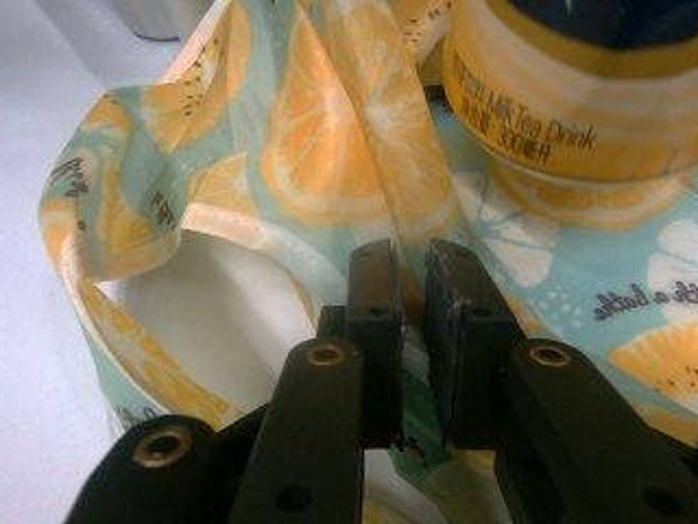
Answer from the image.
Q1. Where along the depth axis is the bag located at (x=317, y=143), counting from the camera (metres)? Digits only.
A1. 0.110

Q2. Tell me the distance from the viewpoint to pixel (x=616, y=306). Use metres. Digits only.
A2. 0.107

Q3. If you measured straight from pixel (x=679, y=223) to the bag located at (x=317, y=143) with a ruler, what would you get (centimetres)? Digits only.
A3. 9.2

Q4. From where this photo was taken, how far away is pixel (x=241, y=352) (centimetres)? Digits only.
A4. 11.2

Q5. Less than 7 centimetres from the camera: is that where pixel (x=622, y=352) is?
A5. no

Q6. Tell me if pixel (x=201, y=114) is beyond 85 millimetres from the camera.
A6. yes

